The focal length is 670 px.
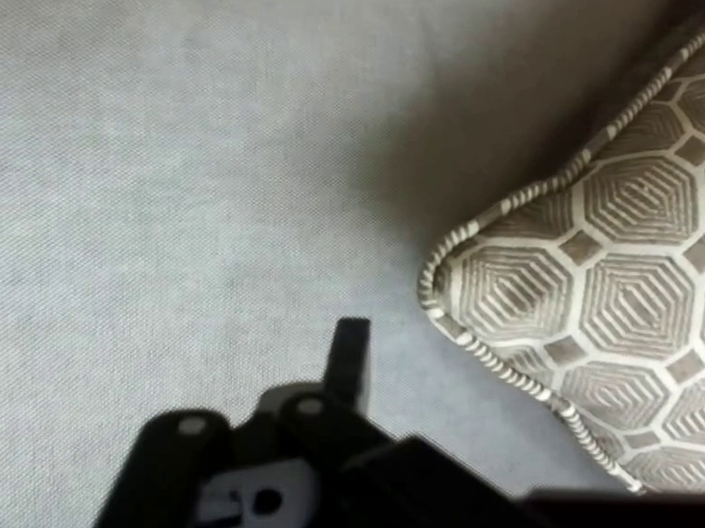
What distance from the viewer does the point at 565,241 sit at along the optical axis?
0.810 ft

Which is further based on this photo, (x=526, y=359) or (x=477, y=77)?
(x=477, y=77)

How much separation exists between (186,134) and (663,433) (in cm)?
23.6

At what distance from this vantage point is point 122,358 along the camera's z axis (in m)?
0.259

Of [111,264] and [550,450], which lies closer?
[111,264]

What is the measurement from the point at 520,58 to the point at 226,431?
0.315 meters

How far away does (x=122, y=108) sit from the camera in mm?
270

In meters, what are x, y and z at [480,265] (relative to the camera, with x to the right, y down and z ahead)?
(0.049, 0.001, 0.249)

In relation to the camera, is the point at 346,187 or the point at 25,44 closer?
the point at 25,44

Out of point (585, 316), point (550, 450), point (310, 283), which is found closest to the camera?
point (585, 316)

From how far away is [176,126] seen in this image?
27.8 cm

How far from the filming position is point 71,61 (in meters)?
0.264

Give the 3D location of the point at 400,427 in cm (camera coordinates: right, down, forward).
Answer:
(2.3, 7.6, 30.8)

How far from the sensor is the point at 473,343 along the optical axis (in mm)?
257

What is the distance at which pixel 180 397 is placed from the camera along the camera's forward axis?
26.7 cm

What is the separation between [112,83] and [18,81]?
0.103ft

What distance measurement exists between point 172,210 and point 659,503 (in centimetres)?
22.2

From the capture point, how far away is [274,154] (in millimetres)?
294

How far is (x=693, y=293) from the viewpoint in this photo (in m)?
0.247

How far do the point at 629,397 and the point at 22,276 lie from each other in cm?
23.6

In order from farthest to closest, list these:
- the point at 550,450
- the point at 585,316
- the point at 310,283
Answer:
the point at 550,450
the point at 310,283
the point at 585,316

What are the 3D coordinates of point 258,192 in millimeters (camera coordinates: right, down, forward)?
(-39, -30, 290)

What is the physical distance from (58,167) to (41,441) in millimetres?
99
